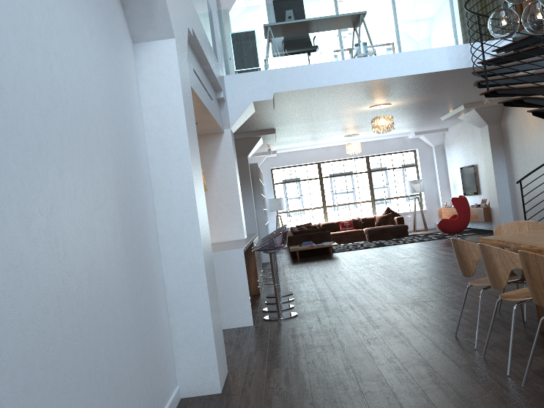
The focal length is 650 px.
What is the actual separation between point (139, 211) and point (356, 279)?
6.43 metres

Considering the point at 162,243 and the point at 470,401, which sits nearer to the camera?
the point at 470,401

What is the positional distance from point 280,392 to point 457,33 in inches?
285

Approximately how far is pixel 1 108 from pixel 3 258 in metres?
0.52

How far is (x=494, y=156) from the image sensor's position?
14960mm

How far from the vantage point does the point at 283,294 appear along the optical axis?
30.7 ft

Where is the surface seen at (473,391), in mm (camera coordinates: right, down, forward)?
(1213, 1129, 3892)

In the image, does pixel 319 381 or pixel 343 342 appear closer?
pixel 319 381

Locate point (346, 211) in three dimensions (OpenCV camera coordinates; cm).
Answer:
(240, 24, 2086)

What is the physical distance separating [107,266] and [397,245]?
43.0 feet

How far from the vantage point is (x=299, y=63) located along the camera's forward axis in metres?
9.87

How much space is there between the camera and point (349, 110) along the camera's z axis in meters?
12.9

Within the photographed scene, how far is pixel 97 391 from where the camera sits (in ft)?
9.21

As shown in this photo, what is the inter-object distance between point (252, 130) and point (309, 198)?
7.12m

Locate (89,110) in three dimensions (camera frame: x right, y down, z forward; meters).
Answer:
(-0.91, -0.47, 3.27)

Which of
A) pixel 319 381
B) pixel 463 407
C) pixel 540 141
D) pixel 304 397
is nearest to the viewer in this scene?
pixel 463 407

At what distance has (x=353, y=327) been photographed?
6354mm

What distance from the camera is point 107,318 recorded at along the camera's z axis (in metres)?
3.10

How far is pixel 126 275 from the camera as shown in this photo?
140 inches

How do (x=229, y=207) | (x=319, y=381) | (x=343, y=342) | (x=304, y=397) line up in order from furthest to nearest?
1. (x=229, y=207)
2. (x=343, y=342)
3. (x=319, y=381)
4. (x=304, y=397)

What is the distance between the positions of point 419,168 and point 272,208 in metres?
4.90

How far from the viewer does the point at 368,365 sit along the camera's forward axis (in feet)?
15.9

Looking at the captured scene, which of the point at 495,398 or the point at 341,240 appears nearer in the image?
the point at 495,398
